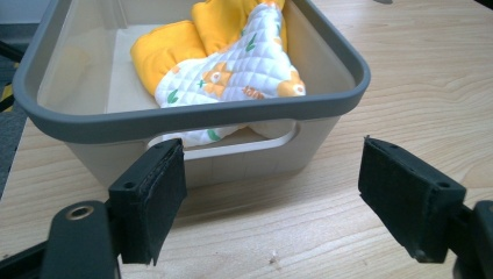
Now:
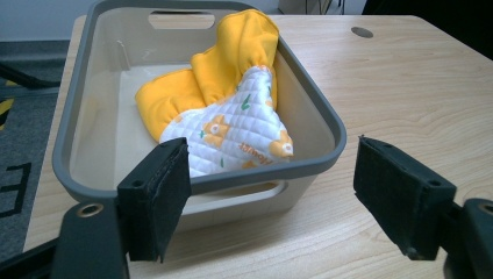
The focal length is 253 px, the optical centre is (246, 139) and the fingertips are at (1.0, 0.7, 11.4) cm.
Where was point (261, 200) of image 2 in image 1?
[267, 149]
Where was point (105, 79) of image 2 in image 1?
[98, 36]
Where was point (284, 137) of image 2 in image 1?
[295, 78]
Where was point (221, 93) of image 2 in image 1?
[224, 42]
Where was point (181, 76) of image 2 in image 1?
[181, 28]
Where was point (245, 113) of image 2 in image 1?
[249, 55]
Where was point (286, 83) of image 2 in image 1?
[297, 31]
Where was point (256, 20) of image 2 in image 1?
out of view
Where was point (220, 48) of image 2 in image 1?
out of view
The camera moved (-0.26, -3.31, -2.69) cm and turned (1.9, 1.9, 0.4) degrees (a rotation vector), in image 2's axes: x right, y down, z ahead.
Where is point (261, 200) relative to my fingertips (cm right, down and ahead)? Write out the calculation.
Match in image 1: (267, 149)
Lens distortion: small
Corrected for the turn = (267, 149) rotated by (-1.9, -1.9, -0.4) degrees = (259, 157)
Parallax in y = 157 - 200 = -43 px
Pixels from centre = 157 - 139 = 18 px
Depth = (focal length · move down - pixels from centre · move ahead) / parallax = (253 · (-3.31) - 18 · (-2.69)) / (-43) = (-837.43 - (-48.42)) / (-43) = -789.01 / (-43) = 18.3 cm
Right of the camera = (x - centre x) · depth / focal length = (261 - 246) · 18.3 / 253 = 1.1 cm
Down from the camera = (y - centre y) · depth / focal length = (200 - 139) · 18.3 / 253 = 4.4 cm
Offset = (right, down, depth) - fingertips = (1.1, 4.4, 18.3) - (1.0, 0.7, 11.4) = (0.1, 3.7, 6.9) cm
If I closed now, would that point be between the fingertips? no
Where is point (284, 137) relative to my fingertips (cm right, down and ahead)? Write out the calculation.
Match in image 1: (295, 78)
Lens distortion: small
Corrected for the turn = (295, 78) rotated by (-1.9, -1.9, -0.4) degrees = (286, 87)
Parallax in y = 87 - 137 = -50 px
Pixels from centre = 87 - 139 = -52 px
Depth = (focal length · move down - pixels from centre · move ahead) / parallax = (253 · (-3.31) - (-52) · (-2.69)) / (-50) = (-837.43 - 139.88) / (-50) = -977.31 / (-50) = 19.5 cm
Right of the camera = (x - centre x) · depth / focal length = (284 - 246) · 19.5 / 253 = 2.9 cm
Down from the camera = (y - centre y) · depth / focal length = (137 - 139) · 19.5 / 253 = -0.2 cm
Offset = (right, down, depth) - fingertips = (2.9, -0.2, 19.5) - (1.0, 0.7, 11.4) = (1.9, -0.9, 8.1) cm
If I closed now, would that point be between the fingertips? no
